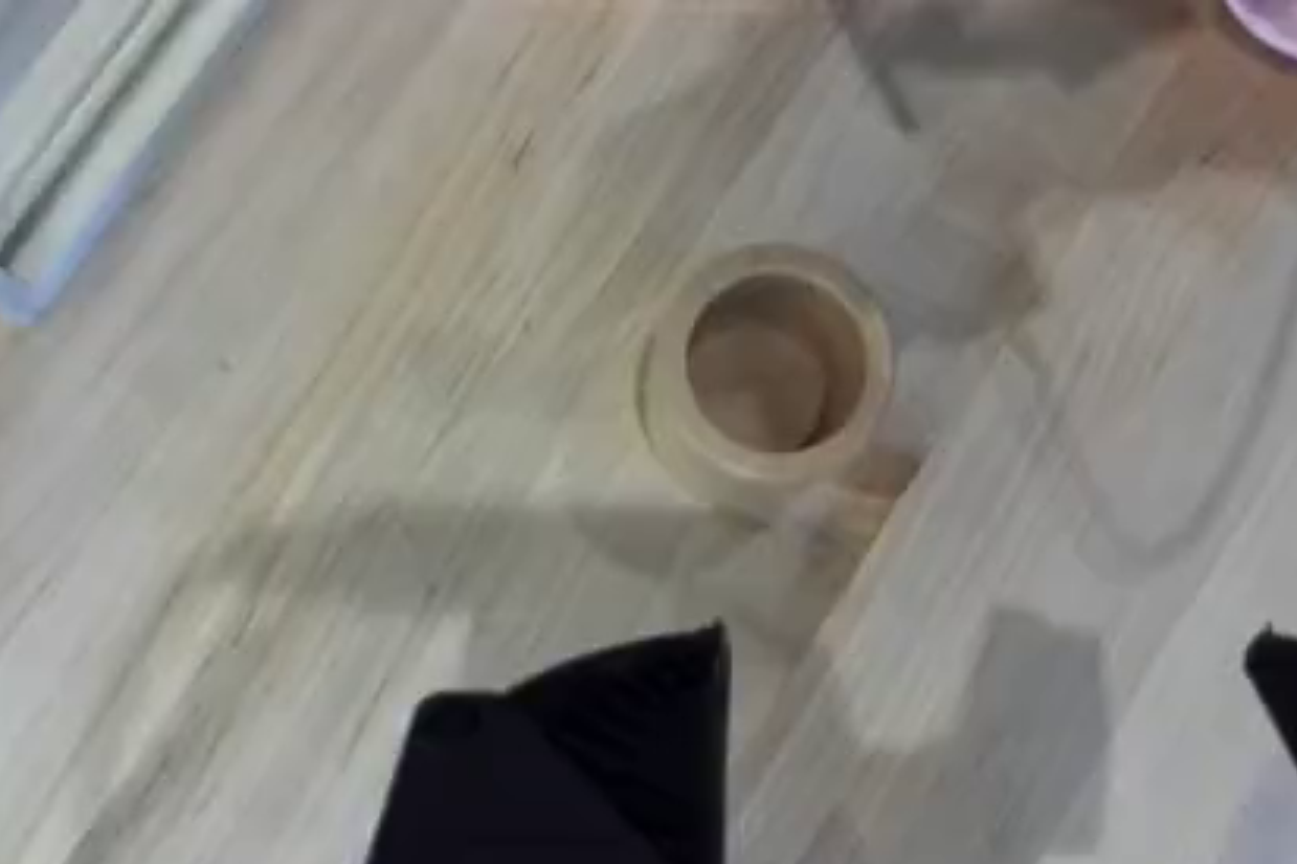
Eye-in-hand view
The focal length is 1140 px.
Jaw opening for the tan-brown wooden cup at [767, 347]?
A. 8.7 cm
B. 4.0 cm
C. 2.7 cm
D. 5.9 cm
D
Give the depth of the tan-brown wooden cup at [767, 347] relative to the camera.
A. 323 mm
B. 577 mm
A
